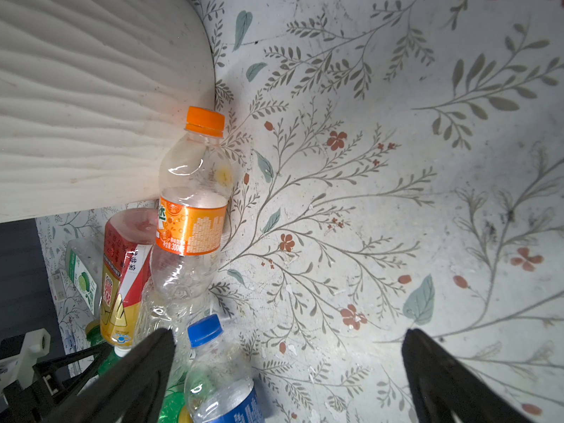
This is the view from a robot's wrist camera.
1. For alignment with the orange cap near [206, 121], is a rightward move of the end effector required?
No
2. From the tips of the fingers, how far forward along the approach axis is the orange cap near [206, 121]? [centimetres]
13.7
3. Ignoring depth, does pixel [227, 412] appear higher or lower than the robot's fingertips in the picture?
Lower
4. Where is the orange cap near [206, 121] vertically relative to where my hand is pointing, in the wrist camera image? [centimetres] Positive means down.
-5.9
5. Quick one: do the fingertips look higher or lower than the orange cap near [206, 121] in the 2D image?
Lower
